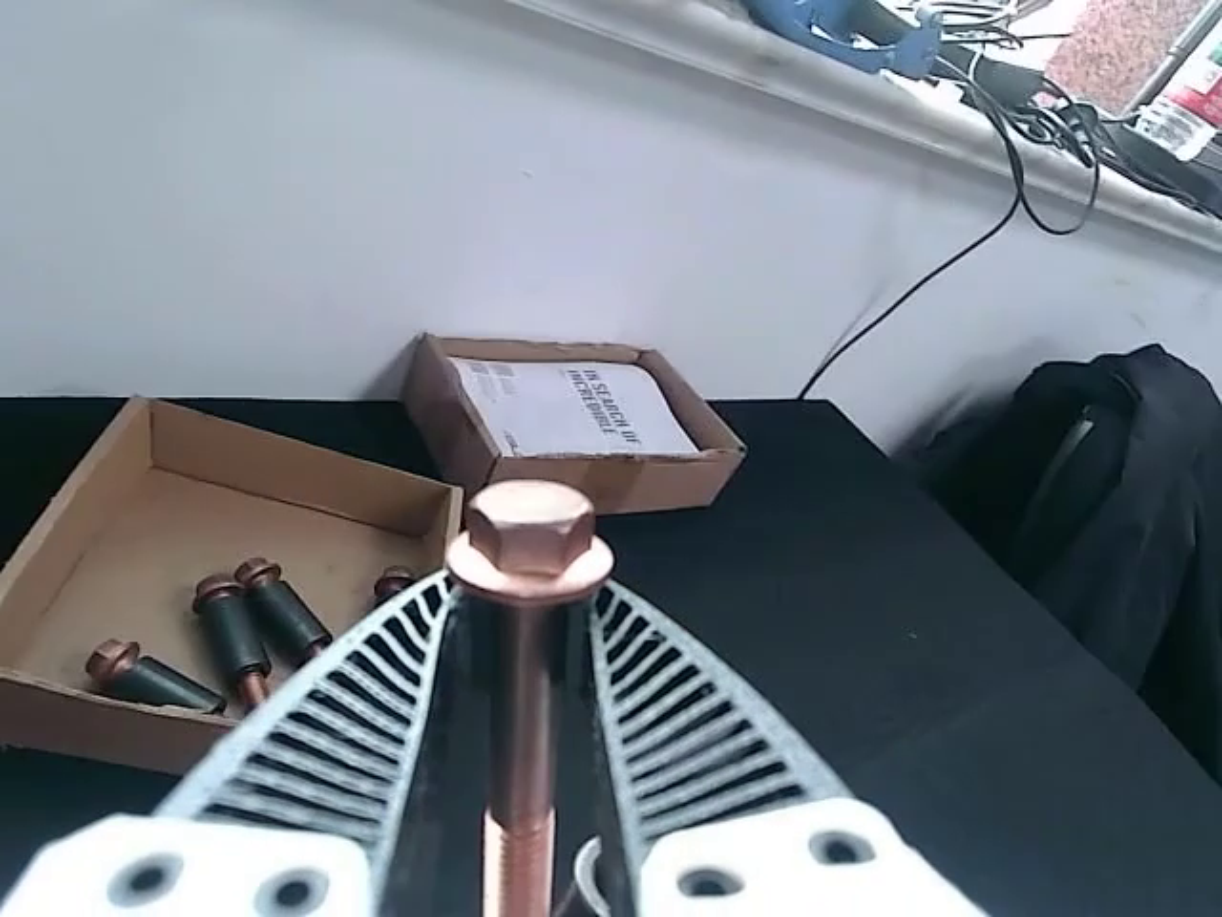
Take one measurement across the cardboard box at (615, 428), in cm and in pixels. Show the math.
Real span ≈ 22.2 cm
Edge pixels: (413, 418), (734, 435)
Span in pixels = √((734 − 413)² + (435 − 418)²) = 321 px
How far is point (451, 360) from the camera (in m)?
0.541
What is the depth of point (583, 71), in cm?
45.6
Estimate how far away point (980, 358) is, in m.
0.930
